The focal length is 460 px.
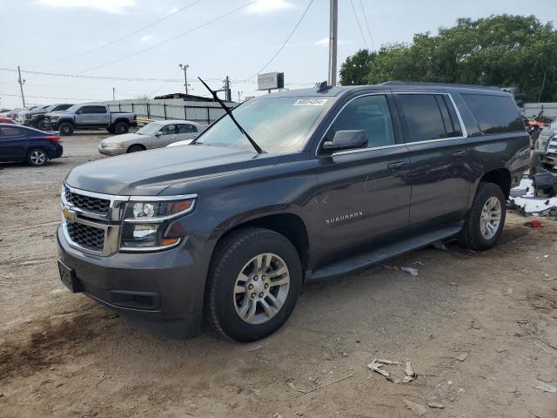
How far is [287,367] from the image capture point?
319cm

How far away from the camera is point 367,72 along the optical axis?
66812mm

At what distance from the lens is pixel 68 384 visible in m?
3.01

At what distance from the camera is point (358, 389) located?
116 inches

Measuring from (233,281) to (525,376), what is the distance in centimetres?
208

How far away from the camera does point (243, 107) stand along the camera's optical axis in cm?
489

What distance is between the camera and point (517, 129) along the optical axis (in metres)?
6.02

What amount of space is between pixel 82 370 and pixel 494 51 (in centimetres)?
4835

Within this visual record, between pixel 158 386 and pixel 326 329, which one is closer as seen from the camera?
pixel 158 386

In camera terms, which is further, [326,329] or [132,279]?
[326,329]

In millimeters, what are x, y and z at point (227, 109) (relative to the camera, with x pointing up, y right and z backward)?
(857, -438, -3943)

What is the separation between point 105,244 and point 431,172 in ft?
10.5

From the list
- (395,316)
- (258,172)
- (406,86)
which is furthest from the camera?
(406,86)

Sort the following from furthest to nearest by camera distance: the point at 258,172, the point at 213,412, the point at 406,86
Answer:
the point at 406,86 → the point at 258,172 → the point at 213,412

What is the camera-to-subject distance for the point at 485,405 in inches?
110

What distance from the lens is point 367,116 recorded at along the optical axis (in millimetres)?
4254

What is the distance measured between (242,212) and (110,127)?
28.9 m

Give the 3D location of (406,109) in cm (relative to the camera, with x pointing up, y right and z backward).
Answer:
(100, 127, -458)

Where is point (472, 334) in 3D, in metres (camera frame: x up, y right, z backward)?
(-1.01, 1.55, -3.66)

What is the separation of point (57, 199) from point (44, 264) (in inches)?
181

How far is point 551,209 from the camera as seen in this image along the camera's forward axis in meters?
7.68

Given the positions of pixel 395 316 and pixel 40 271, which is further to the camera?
pixel 40 271

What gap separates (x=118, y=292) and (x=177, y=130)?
1504cm
